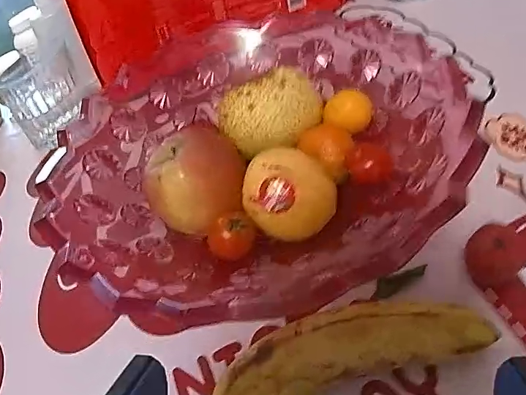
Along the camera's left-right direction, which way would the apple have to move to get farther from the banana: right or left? Left
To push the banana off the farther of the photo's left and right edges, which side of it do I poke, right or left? Right
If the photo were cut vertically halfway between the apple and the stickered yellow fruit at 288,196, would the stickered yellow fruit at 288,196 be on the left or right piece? Right
